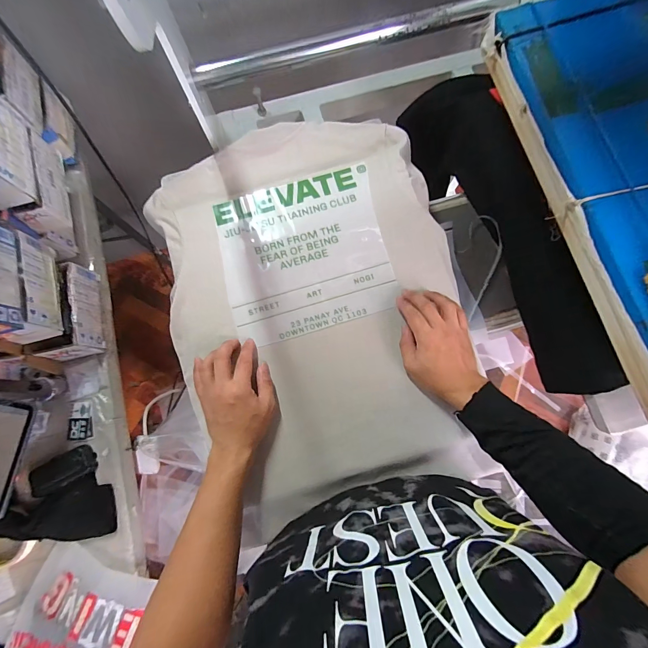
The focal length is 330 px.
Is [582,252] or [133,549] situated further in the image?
[133,549]

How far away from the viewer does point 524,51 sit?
433 millimetres

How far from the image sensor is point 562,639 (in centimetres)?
16.9

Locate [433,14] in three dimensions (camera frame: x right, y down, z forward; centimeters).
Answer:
(18.0, -50.7, 53.8)

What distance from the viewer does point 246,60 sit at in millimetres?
559

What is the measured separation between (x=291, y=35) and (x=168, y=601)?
0.998 meters

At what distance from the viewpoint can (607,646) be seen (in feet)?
0.533

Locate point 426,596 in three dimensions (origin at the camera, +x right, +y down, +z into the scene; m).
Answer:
(0.068, 0.182, 0.219)

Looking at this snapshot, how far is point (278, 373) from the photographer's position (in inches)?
18.65

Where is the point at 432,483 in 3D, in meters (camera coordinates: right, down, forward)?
(0.130, 0.190, 0.392)

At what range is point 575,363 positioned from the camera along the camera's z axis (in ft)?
1.805

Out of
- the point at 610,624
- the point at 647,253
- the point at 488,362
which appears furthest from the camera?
the point at 488,362

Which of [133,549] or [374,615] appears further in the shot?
[133,549]

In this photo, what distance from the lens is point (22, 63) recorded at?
1.946 ft

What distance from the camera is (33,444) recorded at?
1.900ft

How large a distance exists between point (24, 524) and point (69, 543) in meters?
0.077

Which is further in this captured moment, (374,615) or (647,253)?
(647,253)

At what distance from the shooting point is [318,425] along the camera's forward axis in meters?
0.457

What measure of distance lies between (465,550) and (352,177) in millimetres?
506

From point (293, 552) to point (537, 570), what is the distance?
20.0 centimetres

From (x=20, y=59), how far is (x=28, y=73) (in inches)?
0.89

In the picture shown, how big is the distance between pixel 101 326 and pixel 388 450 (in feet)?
1.855

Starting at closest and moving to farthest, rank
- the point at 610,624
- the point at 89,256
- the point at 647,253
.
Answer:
the point at 610,624, the point at 647,253, the point at 89,256
